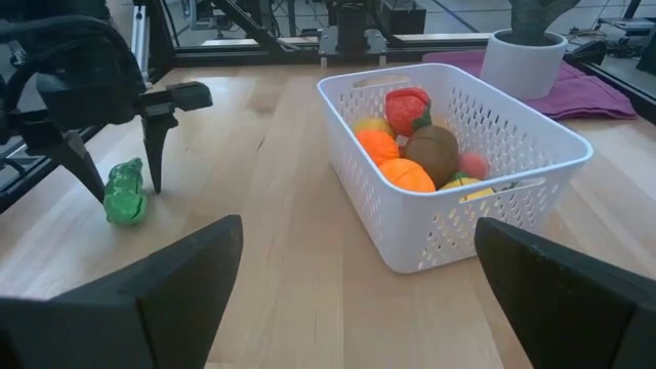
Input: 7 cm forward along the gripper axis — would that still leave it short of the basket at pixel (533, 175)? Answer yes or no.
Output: yes
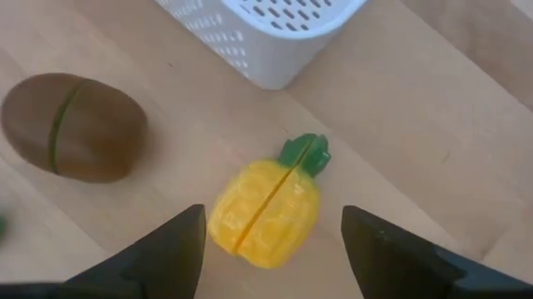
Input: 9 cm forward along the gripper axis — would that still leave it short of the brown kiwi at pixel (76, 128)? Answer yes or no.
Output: no
